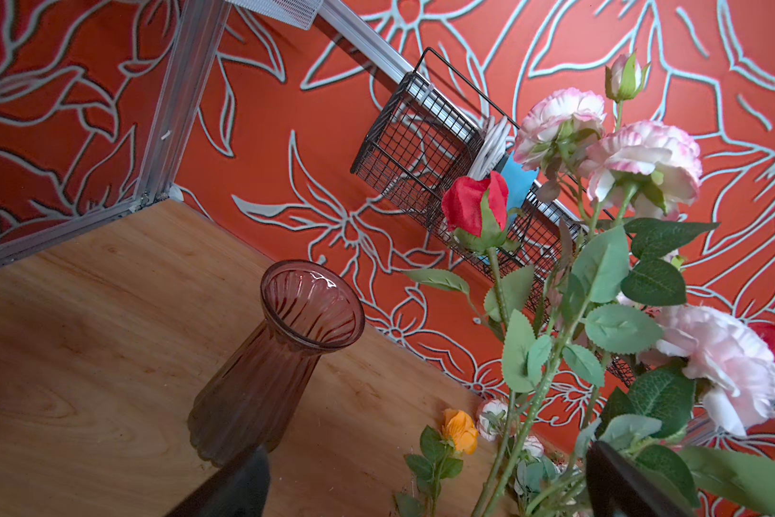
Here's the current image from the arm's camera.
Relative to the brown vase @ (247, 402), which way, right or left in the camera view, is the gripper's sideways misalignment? right
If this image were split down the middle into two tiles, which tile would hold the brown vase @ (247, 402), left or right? left
